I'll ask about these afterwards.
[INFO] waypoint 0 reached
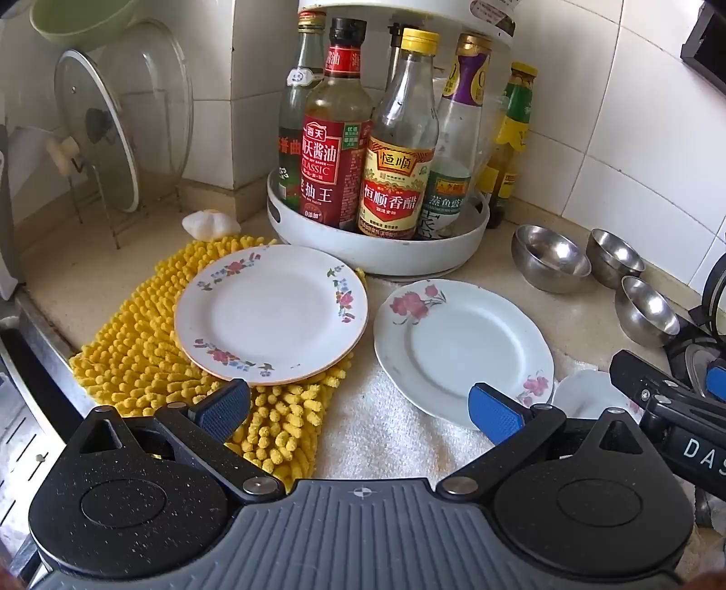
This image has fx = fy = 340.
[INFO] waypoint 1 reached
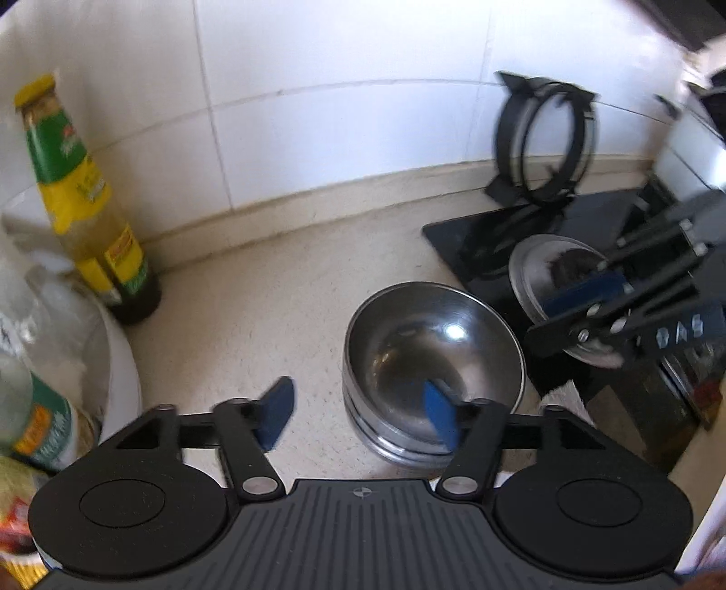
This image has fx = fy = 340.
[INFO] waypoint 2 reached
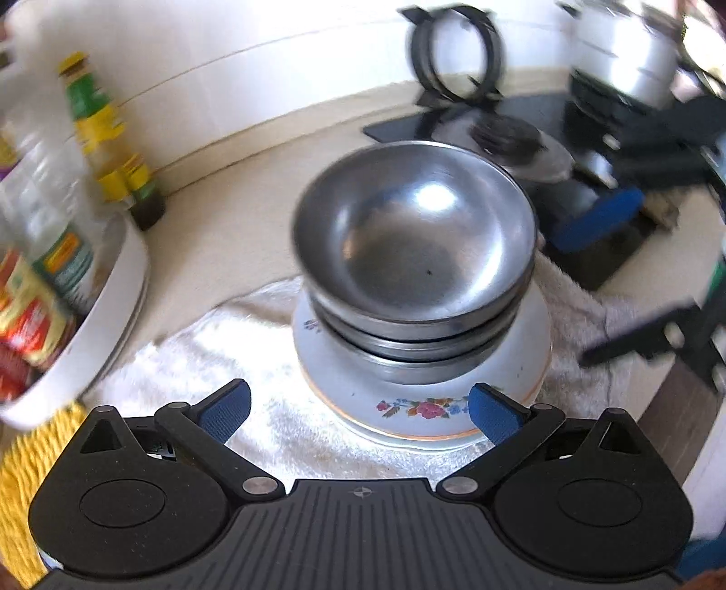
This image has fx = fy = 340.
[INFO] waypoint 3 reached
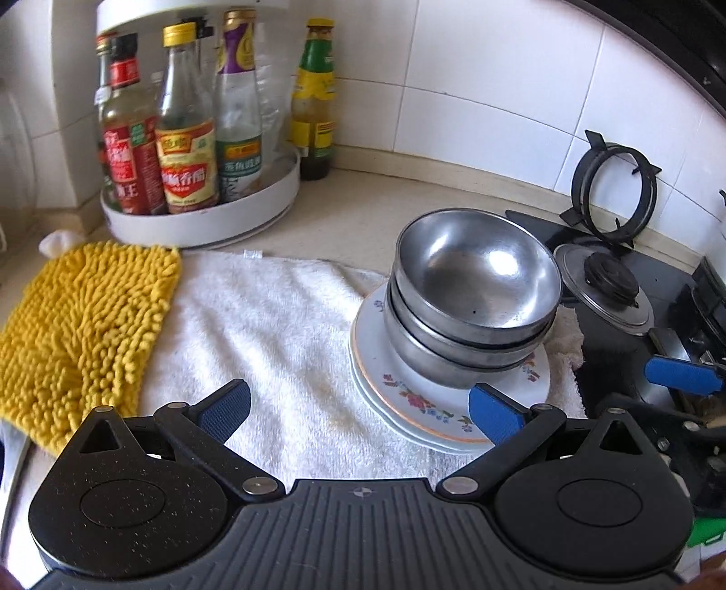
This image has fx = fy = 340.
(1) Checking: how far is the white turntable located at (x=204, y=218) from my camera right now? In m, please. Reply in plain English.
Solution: Measured from the camera, the white turntable located at (x=204, y=218) is 0.330 meters away.
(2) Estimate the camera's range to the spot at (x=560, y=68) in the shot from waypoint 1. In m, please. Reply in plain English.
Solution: Measured from the camera, the spot at (x=560, y=68) in the shot from waypoint 1 is 0.395 meters away.
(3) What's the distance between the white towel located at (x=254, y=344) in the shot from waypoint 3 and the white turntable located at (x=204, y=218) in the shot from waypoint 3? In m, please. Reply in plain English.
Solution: Between the white towel located at (x=254, y=344) in the shot from waypoint 3 and the white turntable located at (x=204, y=218) in the shot from waypoint 3, the distance is 0.160 meters.
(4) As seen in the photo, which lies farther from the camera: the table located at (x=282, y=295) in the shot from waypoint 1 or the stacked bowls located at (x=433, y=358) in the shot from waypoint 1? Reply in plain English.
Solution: When the table located at (x=282, y=295) in the shot from waypoint 1 and the stacked bowls located at (x=433, y=358) in the shot from waypoint 1 are compared by camera distance, the farther is the table.
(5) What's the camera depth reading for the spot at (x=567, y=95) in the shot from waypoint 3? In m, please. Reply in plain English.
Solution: The spot at (x=567, y=95) in the shot from waypoint 3 lies at roughly 0.428 meters from the camera.
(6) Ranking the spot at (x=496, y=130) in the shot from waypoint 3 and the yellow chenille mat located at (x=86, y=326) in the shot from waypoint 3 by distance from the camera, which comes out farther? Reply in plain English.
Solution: Of the spot at (x=496, y=130) in the shot from waypoint 3 and the yellow chenille mat located at (x=86, y=326) in the shot from waypoint 3, the one with the larger depth is the spot at (x=496, y=130) in the shot from waypoint 3.
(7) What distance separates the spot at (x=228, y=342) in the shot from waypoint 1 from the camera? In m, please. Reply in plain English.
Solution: The spot at (x=228, y=342) in the shot from waypoint 1 has a depth from the camera of 0.287 meters.
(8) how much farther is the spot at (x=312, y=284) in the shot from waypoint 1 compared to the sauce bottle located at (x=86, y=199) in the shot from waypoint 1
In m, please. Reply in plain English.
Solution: The spot at (x=312, y=284) in the shot from waypoint 1 is more remote from the camera than the sauce bottle located at (x=86, y=199) in the shot from waypoint 1 by 0.129 meters.
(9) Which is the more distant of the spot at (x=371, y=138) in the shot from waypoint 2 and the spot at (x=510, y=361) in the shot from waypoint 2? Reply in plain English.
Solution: Of the spot at (x=371, y=138) in the shot from waypoint 2 and the spot at (x=510, y=361) in the shot from waypoint 2, the one sitting further away is the spot at (x=371, y=138) in the shot from waypoint 2.
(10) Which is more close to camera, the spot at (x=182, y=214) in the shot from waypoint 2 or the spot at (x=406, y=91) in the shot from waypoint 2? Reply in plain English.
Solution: The nearer to the camera, of the spot at (x=182, y=214) in the shot from waypoint 2 and the spot at (x=406, y=91) in the shot from waypoint 2, is the spot at (x=182, y=214) in the shot from waypoint 2.
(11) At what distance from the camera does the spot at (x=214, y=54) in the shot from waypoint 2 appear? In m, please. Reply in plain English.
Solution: The estimated depth of the spot at (x=214, y=54) in the shot from waypoint 2 from the camera is 0.336 meters.
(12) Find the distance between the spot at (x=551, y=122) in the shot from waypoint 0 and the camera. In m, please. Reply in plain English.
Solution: The camera sees the spot at (x=551, y=122) in the shot from waypoint 0 at a depth of 0.417 meters.
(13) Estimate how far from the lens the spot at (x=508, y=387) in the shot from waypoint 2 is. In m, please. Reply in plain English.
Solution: The picture puts the spot at (x=508, y=387) in the shot from waypoint 2 at a depth of 0.178 meters.
